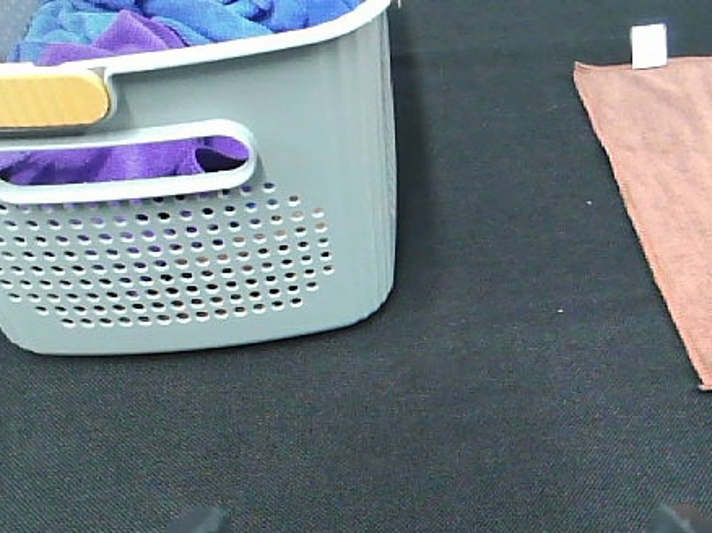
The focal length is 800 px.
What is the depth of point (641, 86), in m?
0.642
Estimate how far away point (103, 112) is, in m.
0.327
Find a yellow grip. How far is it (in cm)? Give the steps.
Position in the image: (8, 101)
Edge pixels: (15, 64), (15, 129)
Size in the image = 129 - 64 = 65 px
Physical size: about 2.6 cm
Depth = focal length * physical size / size in the image = 800 * 2.6 / 65 = 32.0 cm
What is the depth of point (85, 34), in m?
0.529
